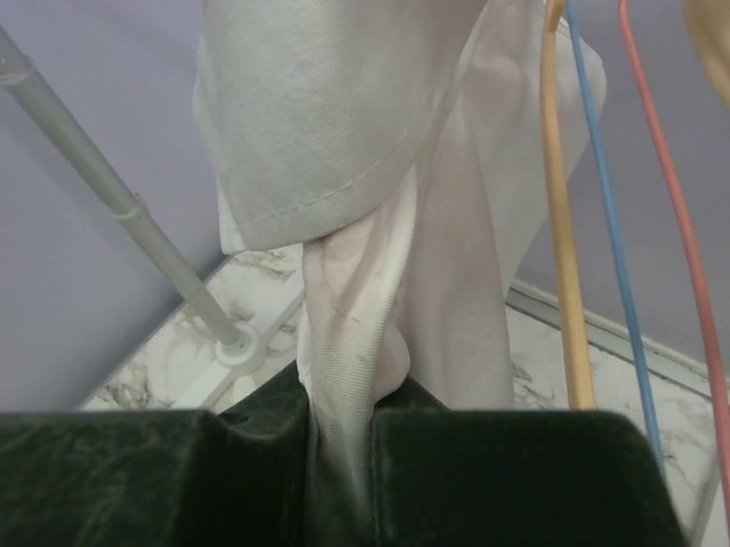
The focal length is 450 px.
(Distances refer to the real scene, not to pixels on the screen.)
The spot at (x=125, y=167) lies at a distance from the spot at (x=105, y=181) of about 7.9 inches.
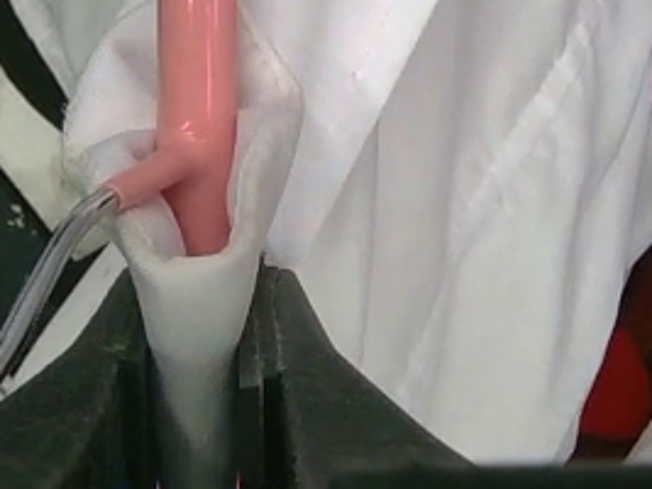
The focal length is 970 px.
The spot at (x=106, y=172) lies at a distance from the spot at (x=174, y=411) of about 1.2 inches.
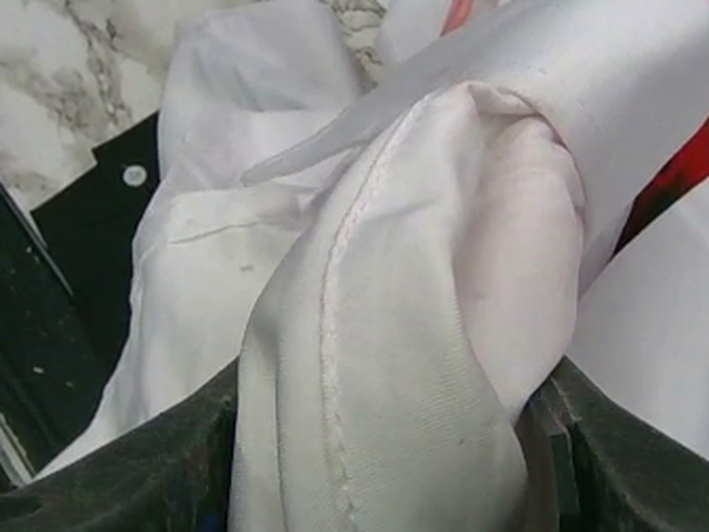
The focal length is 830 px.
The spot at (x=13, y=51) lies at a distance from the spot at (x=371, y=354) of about 18.8 inches.
